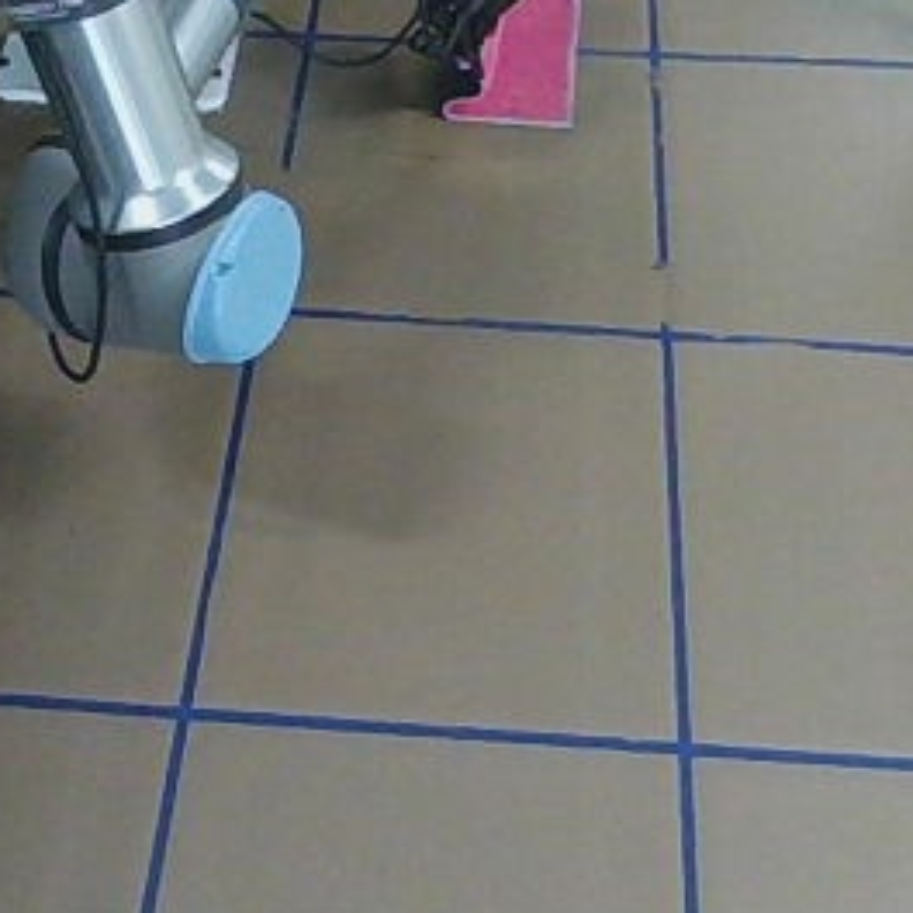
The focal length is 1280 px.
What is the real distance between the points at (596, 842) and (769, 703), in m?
0.18
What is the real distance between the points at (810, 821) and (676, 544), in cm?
24.6
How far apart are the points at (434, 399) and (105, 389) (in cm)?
30.8
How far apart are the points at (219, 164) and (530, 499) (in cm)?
45.8
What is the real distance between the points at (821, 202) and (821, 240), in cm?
5.4
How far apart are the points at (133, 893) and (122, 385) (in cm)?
45.5
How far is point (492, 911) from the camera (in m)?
0.94
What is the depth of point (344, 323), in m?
1.24
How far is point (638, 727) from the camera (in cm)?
101.6
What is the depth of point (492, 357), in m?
1.22
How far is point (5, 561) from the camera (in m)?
1.10
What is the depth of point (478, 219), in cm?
131.9
